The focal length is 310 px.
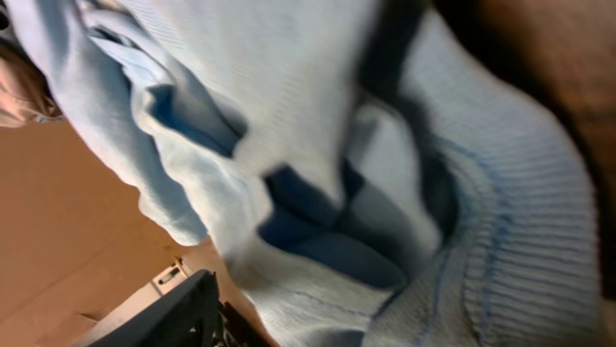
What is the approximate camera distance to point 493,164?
0.185 ft

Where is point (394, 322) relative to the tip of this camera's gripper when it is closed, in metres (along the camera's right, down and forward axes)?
(0.021, 0.001, -0.021)

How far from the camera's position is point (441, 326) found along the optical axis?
6.5 cm

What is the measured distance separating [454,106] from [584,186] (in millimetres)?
24

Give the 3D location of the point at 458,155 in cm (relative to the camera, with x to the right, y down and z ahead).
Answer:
(3.0, -0.3, 6.0)

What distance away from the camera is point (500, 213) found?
0.058 metres

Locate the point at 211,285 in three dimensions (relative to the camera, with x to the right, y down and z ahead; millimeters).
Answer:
(-28, 34, 92)

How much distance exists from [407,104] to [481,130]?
0.014 metres

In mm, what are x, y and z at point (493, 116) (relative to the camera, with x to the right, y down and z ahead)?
(33, -10, 54)

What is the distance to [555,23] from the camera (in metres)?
0.043

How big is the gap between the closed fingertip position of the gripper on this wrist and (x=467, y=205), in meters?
0.054

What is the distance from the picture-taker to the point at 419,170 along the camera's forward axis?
64 millimetres

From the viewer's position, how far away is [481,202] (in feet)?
0.199

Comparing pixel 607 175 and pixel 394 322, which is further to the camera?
pixel 394 322

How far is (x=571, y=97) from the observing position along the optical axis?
1.82 inches

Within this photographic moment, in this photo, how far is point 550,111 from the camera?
50mm

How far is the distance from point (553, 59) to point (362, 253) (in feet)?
0.172

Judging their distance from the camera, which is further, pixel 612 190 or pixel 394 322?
pixel 394 322

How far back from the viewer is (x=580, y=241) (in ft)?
0.169

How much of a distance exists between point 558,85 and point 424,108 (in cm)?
2.0

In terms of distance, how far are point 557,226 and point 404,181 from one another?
0.027m
